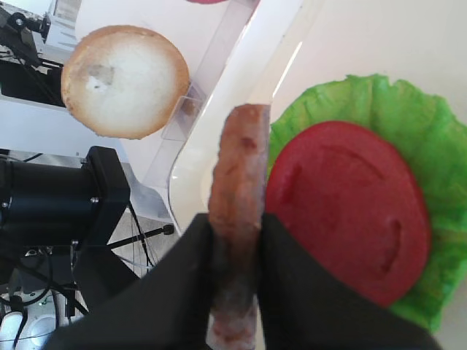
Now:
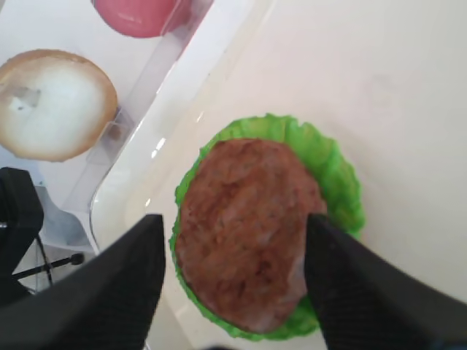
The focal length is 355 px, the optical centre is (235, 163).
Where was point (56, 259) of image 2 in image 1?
[149, 229]
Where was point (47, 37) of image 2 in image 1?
[123, 17]
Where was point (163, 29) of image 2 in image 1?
out of view
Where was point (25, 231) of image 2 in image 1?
[115, 205]
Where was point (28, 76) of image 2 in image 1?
[102, 53]
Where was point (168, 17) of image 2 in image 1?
out of view
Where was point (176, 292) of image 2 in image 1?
hidden
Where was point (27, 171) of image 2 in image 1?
[114, 149]
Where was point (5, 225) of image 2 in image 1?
[97, 200]
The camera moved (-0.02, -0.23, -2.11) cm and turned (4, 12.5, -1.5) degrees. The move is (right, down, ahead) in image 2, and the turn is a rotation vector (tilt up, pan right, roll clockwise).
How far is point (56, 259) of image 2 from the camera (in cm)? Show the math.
In image 1: (149, 229)
Lens distortion: small
Corrected for the turn = (149, 229) rotated by (-4, -12.5, 1.5) degrees = (56, 258)
Shift in y = 258 − 259 = -1 px, too small to triangulate
Estimated depth ≈ 182.5 cm
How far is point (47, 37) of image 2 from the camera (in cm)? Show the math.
In image 1: (123, 17)
Lens distortion: small
Corrected for the turn = (123, 17) rotated by (-4, -12.5, 1.5) degrees = (39, 29)
Shift in x = 39 − 47 = -8 px, too small to triangulate
Estimated depth ≈ 45.0 cm
